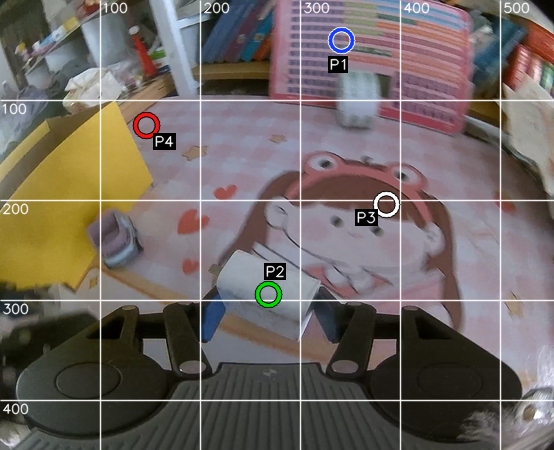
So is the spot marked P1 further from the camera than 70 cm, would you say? No
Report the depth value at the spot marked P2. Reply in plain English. The spot marked P2 has a depth from the camera of 11.5 cm.
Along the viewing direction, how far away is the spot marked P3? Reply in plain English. The spot marked P3 has a depth from the camera of 23.4 cm.
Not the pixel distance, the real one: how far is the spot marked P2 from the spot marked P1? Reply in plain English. Between the spot marked P2 and the spot marked P1, the distance is 38.5 cm.
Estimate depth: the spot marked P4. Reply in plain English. From the lens, the spot marked P4 is about 42.4 cm away.
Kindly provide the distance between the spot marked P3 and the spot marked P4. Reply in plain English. The actual distance between the spot marked P3 and the spot marked P4 is close to 43.4 cm.
